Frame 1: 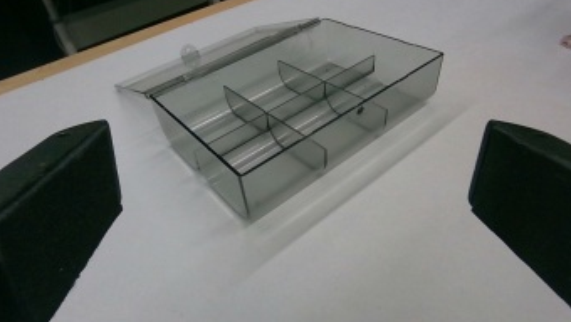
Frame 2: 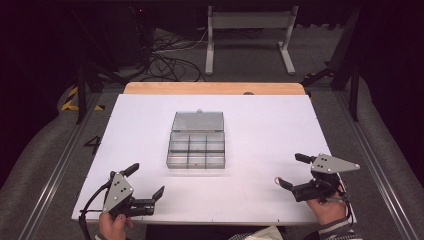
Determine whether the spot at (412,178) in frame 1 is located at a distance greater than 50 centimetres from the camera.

Nope

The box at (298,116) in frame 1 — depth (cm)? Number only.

29.7

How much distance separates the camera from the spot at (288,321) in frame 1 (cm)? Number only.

17.9

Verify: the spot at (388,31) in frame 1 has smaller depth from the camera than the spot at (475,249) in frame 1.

Nope

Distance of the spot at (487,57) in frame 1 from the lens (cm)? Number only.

35.0

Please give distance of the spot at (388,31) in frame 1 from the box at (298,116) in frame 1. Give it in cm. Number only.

19.8

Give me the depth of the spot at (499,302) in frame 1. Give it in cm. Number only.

17.7

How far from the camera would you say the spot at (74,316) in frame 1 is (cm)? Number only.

18.9

